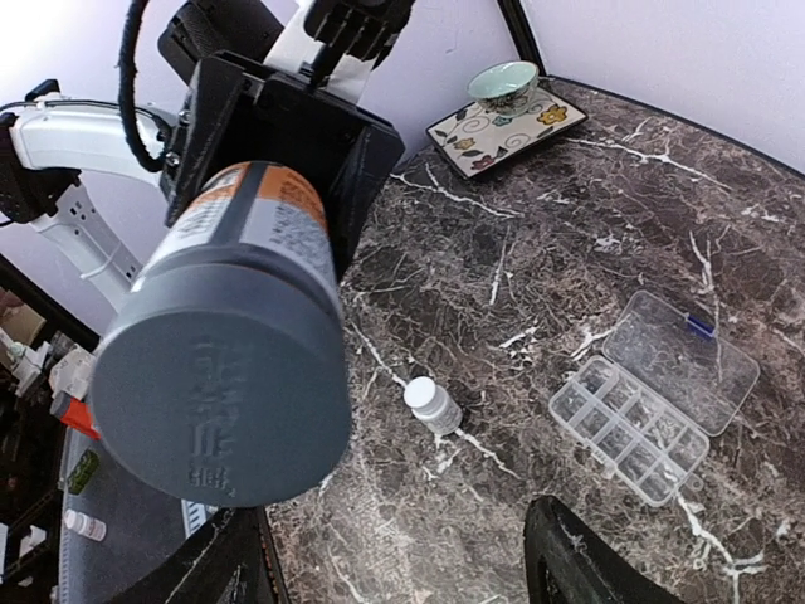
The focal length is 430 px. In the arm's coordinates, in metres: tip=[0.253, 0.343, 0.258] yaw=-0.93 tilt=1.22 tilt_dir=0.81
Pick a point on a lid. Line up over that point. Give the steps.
Lid: pixel (672, 351)
Where the gripper would land: (392, 521)
Offset right in the picture ≈ 0.147 m
Offset up in the picture ≈ 0.155 m
Picture right, in the arm's axes = (cos(yaw), sin(yaw)) = (cos(-0.93), sin(-0.93)) = (0.598, -0.802)
Picture up, in the arm's axes = (-sin(yaw), cos(yaw)) = (0.802, 0.598)
Move = offset right · picture right + offset up · picture up = 0.147 · (0.598, -0.802) + 0.155 · (0.802, 0.598) = (0.212, -0.025) m
New position = tip + move = (0.253, 0.343) + (0.212, -0.025) = (0.465, 0.318) m
Length of the move = √(0.212² + (-0.025)²) = 0.213 m
Lined up already (within 0.02 m)? 0.213 ≥ 0.02, so no
